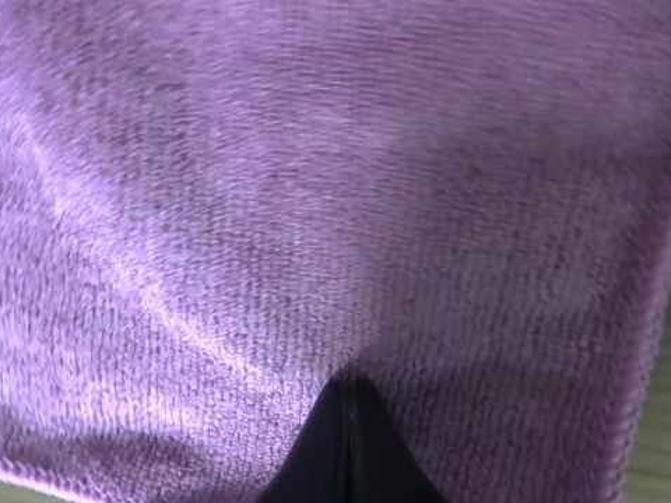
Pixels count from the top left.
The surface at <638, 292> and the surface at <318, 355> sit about 0.063 m from each other.
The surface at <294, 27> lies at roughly 0.083 m from the camera.
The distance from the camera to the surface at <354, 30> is 0.082 m.
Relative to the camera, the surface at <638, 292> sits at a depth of 0.084 m.
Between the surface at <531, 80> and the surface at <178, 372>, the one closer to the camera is the surface at <531, 80>.
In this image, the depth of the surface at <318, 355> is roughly 0.096 m.
